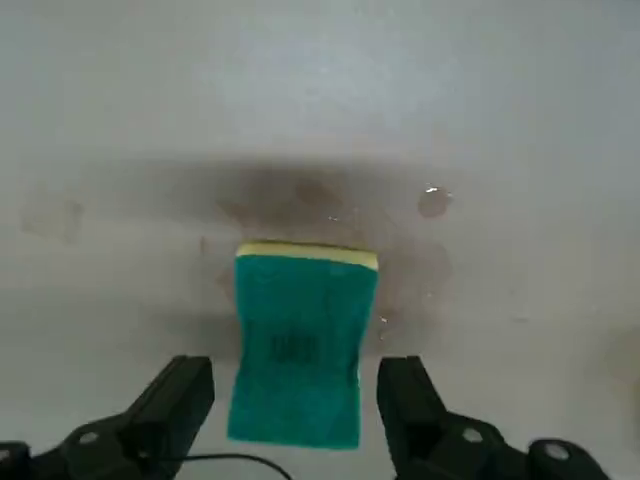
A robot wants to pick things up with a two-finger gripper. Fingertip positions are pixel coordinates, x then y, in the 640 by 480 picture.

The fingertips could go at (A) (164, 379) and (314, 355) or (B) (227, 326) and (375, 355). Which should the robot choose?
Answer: B

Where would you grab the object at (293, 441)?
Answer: [[225, 323], [376, 338]]

